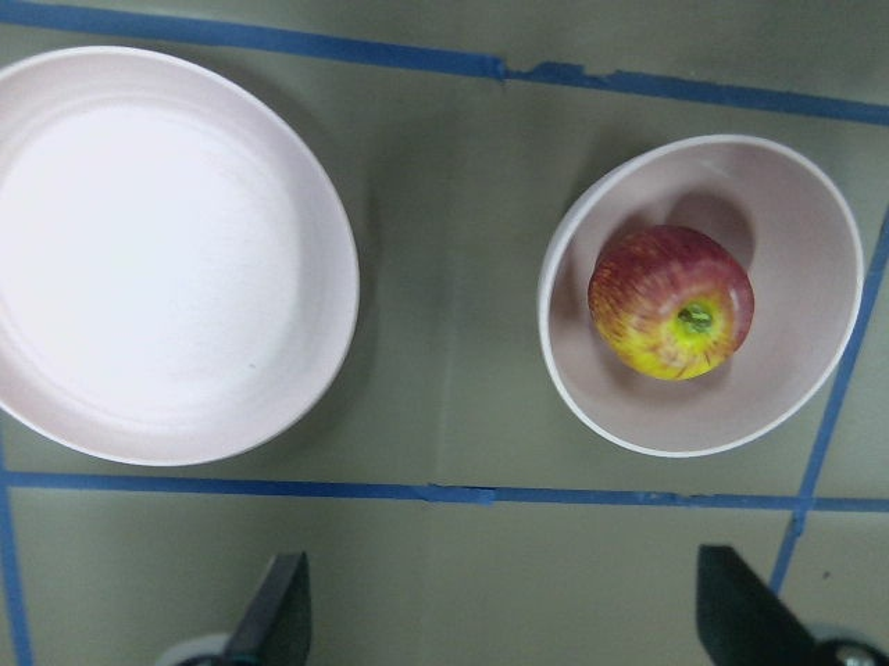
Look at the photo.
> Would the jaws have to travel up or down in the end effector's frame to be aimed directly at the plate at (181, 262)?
Up.
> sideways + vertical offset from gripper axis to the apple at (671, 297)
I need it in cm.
Right 8.5 centimetres and up 6.1 centimetres.
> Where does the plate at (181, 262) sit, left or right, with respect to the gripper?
Left.
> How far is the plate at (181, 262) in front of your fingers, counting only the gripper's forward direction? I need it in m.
0.169 metres.
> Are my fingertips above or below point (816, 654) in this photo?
Above.
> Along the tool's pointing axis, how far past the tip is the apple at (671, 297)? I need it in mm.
127 millimetres.
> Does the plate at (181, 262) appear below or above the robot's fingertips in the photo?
Above.
